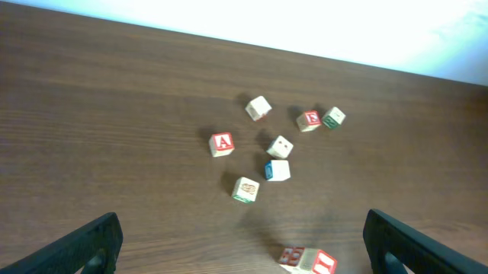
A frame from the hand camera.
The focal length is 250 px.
Measured from the camera, the pale block at 246,187 is 389 millimeters away.
The true width of the pale block at 246,187 is 37 millimeters.
